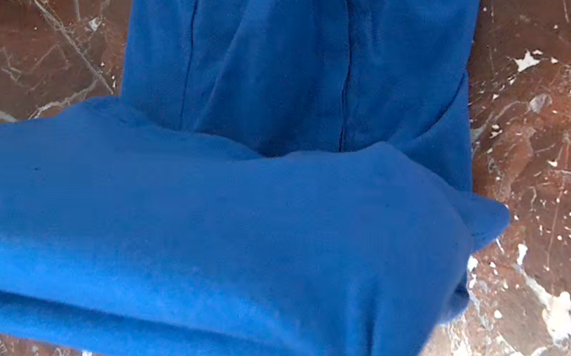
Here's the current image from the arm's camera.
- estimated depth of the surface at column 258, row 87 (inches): 11.6
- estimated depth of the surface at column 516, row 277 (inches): 10.0
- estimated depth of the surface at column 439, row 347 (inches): 10.9
